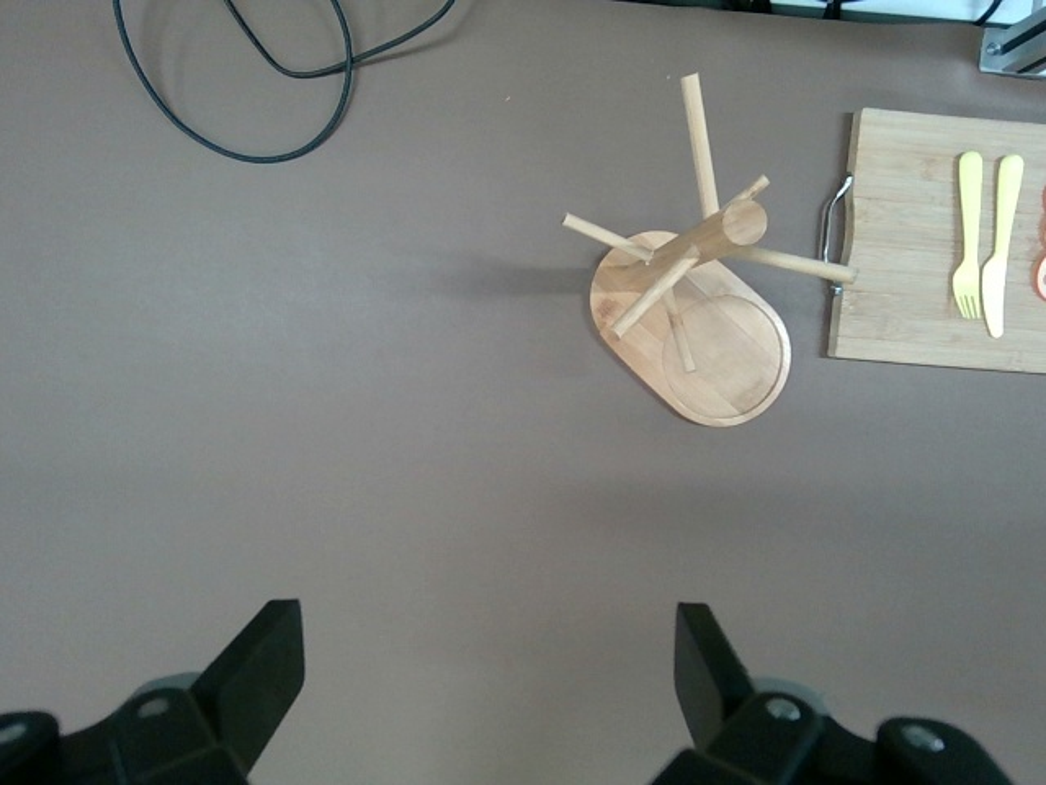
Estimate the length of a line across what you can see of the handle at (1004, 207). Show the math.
Physical size: about 9.4 cm
Endpoints: (997, 254), (1013, 156)
Size in pixels = sqrt((1013 - 997)^2 + (254 - 156)^2) = 99 px
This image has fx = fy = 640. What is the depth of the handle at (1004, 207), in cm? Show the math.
Depth = focal length * physical size / size in pixels = 640 * 9.4 / 99 = 60.8 cm
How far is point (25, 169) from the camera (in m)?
0.585
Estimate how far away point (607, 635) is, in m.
0.648
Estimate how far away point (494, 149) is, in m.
0.603
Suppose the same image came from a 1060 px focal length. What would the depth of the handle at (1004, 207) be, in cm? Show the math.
Depth = focal length * physical size / size in pixels = 1060 * 9.4 / 99 = 100.6 cm
